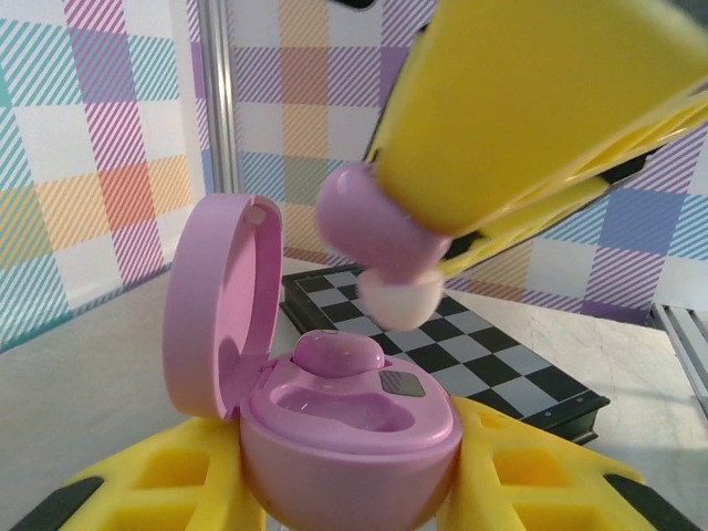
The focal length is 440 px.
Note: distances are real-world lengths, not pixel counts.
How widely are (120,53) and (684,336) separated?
0.839 meters

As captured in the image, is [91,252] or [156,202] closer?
[91,252]

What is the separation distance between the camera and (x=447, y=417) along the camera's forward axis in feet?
0.231

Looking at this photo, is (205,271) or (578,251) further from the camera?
(578,251)

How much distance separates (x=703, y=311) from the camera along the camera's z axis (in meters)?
0.609

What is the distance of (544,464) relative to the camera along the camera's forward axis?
2.60 inches

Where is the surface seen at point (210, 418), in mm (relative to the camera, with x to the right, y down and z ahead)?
(-22, 24, 70)

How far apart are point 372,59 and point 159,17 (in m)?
0.326

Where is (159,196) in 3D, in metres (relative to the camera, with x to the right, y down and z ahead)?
(-0.306, -0.115, 0.706)

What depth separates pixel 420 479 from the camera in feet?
0.204

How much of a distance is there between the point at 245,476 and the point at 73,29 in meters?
0.653

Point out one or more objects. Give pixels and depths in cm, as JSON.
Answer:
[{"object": "empty socket", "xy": [333, 408], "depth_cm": 7.3}, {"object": "open purple charging case", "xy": [349, 425], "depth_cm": 6.4}]

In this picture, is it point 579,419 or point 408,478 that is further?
point 579,419

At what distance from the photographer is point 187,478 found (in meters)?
0.067

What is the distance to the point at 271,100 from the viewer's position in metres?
0.755

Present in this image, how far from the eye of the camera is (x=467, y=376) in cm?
39.8

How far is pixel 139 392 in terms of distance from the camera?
42.7 centimetres
